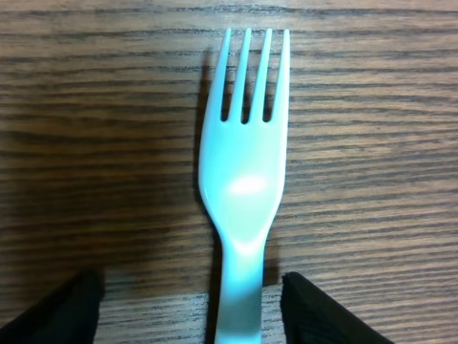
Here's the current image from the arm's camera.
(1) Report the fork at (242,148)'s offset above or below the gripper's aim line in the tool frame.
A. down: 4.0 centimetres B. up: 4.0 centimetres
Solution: B.
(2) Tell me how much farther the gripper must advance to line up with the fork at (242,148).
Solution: 0.9 centimetres
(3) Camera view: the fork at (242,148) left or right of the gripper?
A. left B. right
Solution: B.
